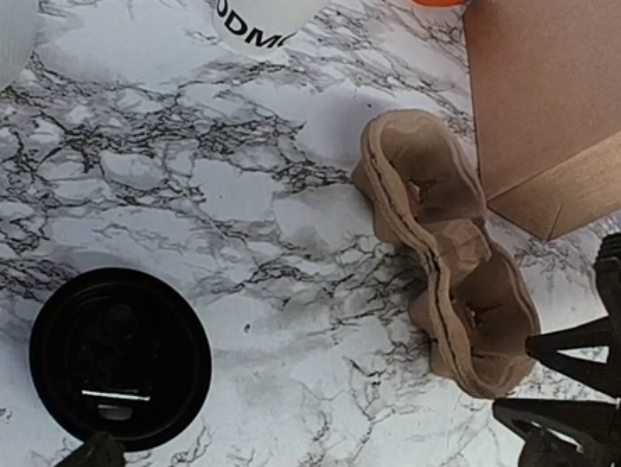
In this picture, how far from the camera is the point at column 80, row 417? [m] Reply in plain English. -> 0.187m.
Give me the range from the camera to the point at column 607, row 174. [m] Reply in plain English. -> Roughly 0.367m.
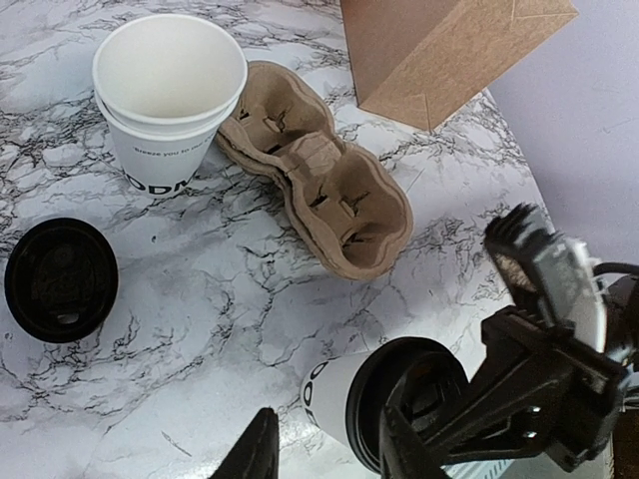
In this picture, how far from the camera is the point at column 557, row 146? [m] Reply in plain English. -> 0.559m.
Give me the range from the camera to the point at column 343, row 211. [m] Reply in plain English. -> Roughly 0.311m.
